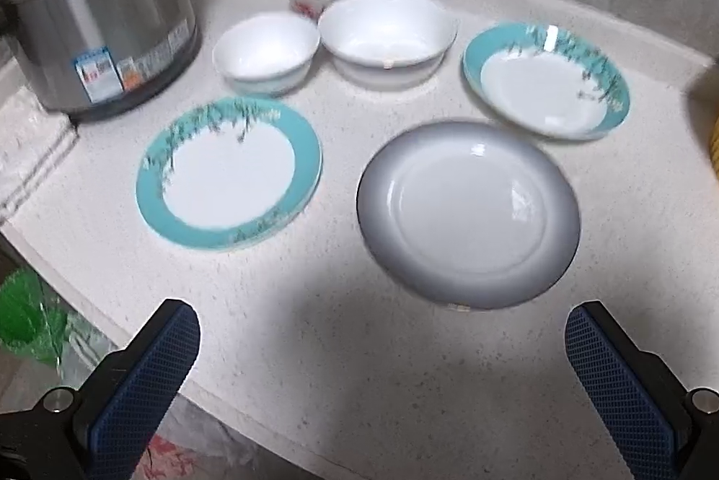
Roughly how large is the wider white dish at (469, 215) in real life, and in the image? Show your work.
Physical size: about 21.4 cm
Edge pixels: (357, 203), (580, 225)
Size in the image = sqrt((580 - 357)^2 + (225 - 203)^2) = 224 px
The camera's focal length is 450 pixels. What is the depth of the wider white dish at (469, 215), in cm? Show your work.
Depth = focal length * physical size / size in the image = 450 * 21.4 / 224 = 43.0 cm
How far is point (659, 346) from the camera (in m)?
0.34
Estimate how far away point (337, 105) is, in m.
0.51
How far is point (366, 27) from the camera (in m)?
0.57
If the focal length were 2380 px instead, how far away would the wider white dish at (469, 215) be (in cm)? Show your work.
Depth = focal length * physical size / size in the image = 2380 * 21.4 / 224 = 227.4 cm
